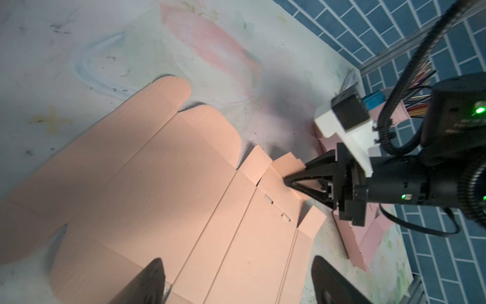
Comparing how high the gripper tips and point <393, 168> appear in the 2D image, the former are lower.
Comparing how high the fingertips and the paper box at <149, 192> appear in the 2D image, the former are lower.
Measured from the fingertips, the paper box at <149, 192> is 121mm away.
